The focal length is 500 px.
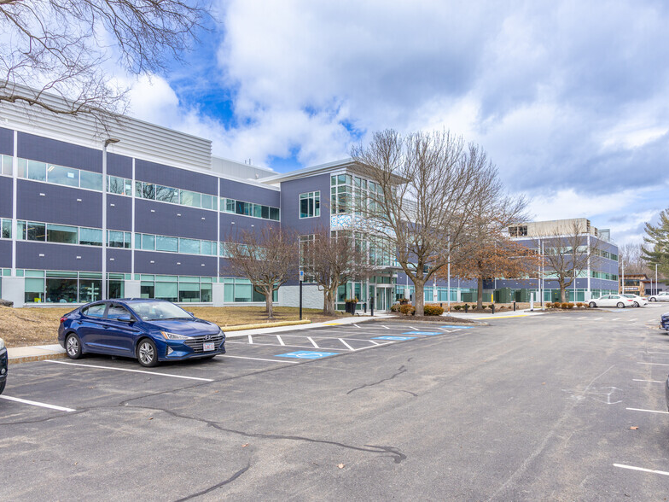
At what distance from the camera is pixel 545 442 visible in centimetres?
560

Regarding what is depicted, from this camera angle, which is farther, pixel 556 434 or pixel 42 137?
pixel 42 137

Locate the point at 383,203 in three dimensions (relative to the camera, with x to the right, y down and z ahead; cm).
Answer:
(288, -277, 2898)

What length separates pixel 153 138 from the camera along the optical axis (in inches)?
1824

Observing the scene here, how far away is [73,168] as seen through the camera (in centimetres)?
3470

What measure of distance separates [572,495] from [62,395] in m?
7.77

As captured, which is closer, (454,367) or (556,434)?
(556,434)

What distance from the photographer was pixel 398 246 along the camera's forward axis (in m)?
28.1

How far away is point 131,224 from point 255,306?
1325cm

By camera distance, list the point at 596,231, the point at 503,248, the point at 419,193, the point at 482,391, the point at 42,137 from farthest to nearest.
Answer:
the point at 596,231, the point at 503,248, the point at 42,137, the point at 419,193, the point at 482,391

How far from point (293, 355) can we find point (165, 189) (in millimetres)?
30356

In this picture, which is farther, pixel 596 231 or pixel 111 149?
pixel 596 231

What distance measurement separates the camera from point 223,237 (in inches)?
1718

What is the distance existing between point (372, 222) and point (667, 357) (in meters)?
18.5

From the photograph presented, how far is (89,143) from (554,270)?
47.3 metres

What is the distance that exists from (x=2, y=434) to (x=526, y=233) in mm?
75239

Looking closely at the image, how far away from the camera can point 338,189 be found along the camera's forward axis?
42.1 meters

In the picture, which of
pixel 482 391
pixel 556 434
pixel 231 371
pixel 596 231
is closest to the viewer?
pixel 556 434

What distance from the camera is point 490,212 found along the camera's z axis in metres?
30.9

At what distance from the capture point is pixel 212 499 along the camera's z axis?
162 inches

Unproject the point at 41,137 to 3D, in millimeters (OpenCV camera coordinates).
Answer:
(-19411, -7493, 33224)

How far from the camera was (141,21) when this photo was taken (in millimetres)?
12643

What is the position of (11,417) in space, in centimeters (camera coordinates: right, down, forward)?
(-446, 229, 693)
